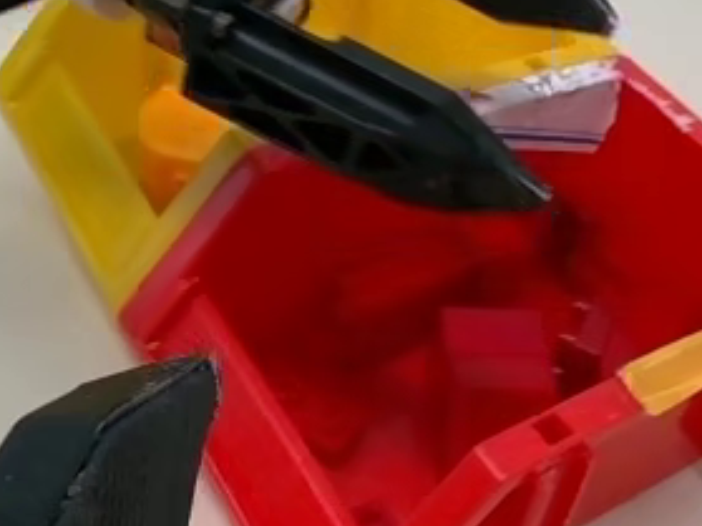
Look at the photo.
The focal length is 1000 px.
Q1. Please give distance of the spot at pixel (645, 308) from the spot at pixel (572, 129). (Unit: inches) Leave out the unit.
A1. 2.5

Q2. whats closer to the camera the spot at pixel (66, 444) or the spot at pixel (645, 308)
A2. spot at pixel (66, 444)

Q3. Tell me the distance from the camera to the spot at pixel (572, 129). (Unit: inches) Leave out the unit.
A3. 12.3

